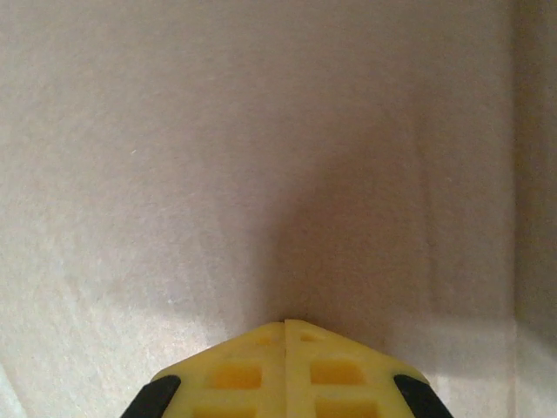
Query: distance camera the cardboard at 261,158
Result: 82 mm
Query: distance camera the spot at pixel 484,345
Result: 88 mm
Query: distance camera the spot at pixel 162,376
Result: 64 mm
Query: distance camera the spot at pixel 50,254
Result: 98 mm
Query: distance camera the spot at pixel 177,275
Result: 94 mm
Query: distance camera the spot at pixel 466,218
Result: 79 mm
